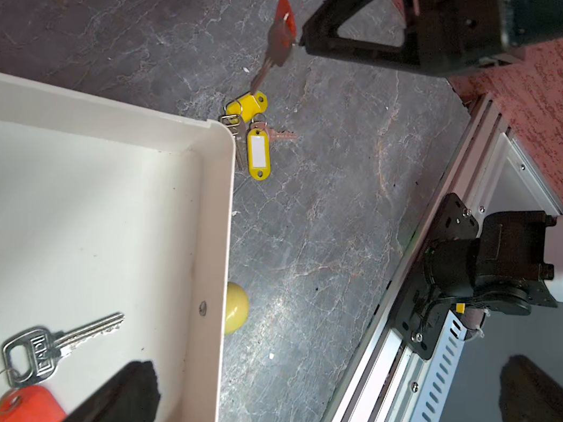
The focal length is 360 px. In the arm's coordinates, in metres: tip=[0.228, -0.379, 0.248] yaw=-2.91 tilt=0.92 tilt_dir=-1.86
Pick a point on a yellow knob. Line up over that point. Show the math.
Yellow knob: pixel (236, 311)
Going straight down, the gripper lands at: (185, 326)
Gap right in the picture ≈ 0.021 m
Gap up in the picture ≈ 0.008 m
Picture right, in the arm's axes = (cos(yaw), sin(yaw)) = (cos(-2.91), sin(-2.91)) = (-0.973, -0.230)
Picture up, in the arm's axes = (-sin(yaw), cos(yaw)) = (0.230, -0.973)
Move = gap right · picture right + gap up · picture up = 0.021 · (-0.973, -0.230) + 0.008 · (0.230, -0.973) = (-0.019, -0.013) m
Target = tip + move = (0.228, -0.379) + (-0.019, -0.013) = (0.209, -0.392) m
Length of the move = √((-0.019)² + (-0.013)²) = 0.023 m
Lined up before moving (within 0.02 m)? 0.023 ≥ 0.02, so no
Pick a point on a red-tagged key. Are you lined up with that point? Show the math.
Red-tagged key: pixel (33, 418)
Going straight down, the gripper lands at: (185, 326)
Gap right in the picture ≈ -0.068 m
Gap up in the picture ≈ -0.036 m
Picture right, in the arm's axes = (cos(yaw), sin(yaw)) = (cos(-2.91), sin(-2.91)) = (-0.973, -0.230)
Picture up, in the arm's axes = (-sin(yaw), cos(yaw)) = (0.230, -0.973)
Move = gap right · picture right + gap up · picture up = -0.068 · (-0.973, -0.230) + (-0.036) · (0.230, -0.973) = (0.058, 0.051) m
Target = tip + move = (0.228, -0.379) + (0.058, 0.051) = (0.286, -0.328) m
Length of the move = √(0.058² + 0.051²) = 0.077 m
Lined up (within 0.02 m)? 0.077 ≥ 0.02, so no
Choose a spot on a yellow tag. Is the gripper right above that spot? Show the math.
Yellow tag: pixel (257, 142)
Going straight down, the gripper lands at: (185, 326)
Gap right in the picture ≈ 0.070 m
Gap up in the picture ≈ 0.152 m
Picture right, in the arm's axes = (cos(yaw), sin(yaw)) = (cos(-2.91), sin(-2.91)) = (-0.973, -0.230)
Picture up, in the arm's axes = (-sin(yaw), cos(yaw)) = (0.230, -0.973)
Move = gap right · picture right + gap up · picture up = 0.070 · (-0.973, -0.230) + 0.152 · (0.230, -0.973) = (-0.033, -0.164) m
Target = tip + move = (0.228, -0.379) + (-0.033, -0.164) = (0.195, -0.543) m
Length of the move = √((-0.033)² + (-0.164)²) = 0.167 m
Lined up (within 0.02 m)? 0.167 ≥ 0.02, so no
